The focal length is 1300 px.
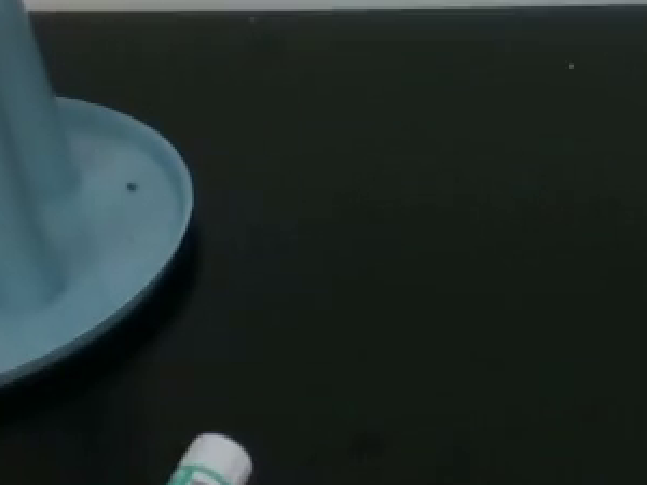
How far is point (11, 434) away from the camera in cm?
35.2

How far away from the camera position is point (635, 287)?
0.38 meters

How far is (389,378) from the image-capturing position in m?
0.36

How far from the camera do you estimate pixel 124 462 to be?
34.1 centimetres

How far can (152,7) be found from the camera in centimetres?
54.7

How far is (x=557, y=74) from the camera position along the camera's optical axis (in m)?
0.48

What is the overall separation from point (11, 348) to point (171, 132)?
118mm

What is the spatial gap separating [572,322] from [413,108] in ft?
0.41

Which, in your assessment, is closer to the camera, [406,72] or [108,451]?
[108,451]

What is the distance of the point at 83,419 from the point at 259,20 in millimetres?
221

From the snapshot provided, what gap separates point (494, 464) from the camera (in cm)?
32.9

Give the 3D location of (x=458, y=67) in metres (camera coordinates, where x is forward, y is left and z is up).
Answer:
(0.485, -0.050, 0.066)

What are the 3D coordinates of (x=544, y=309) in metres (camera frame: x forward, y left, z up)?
(0.374, -0.064, -0.020)

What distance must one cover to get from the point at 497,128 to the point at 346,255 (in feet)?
0.28

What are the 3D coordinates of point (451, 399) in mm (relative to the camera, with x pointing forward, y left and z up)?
(348, -34, -42)

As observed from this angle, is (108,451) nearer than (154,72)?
Yes

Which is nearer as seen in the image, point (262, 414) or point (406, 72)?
point (262, 414)

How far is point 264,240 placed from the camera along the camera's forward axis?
1.342 feet

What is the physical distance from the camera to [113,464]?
341 millimetres

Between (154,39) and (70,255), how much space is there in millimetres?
138

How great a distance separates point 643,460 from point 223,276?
140 millimetres
